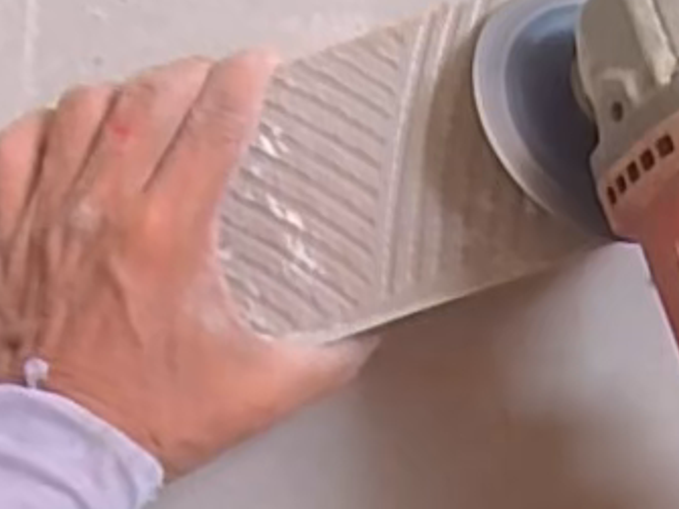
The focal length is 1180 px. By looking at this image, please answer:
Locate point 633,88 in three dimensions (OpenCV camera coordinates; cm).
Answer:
(8.4, -4.8, 32.9)

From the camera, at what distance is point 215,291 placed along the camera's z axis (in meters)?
0.39

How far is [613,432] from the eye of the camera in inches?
17.65

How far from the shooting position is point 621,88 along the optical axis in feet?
1.09

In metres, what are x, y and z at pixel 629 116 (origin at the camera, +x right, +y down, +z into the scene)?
(0.083, -0.039, 0.330)

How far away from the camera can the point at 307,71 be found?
1.343 ft

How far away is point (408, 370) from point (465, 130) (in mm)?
103

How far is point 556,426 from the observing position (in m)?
0.45

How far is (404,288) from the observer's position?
0.40 m

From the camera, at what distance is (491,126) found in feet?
1.23

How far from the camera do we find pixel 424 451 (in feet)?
1.49

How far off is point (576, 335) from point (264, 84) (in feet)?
0.50

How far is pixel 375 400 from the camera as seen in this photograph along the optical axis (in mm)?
456

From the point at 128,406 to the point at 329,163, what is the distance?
4.03 inches

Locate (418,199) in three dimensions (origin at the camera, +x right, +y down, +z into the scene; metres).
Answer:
(0.027, -0.019, 0.403)
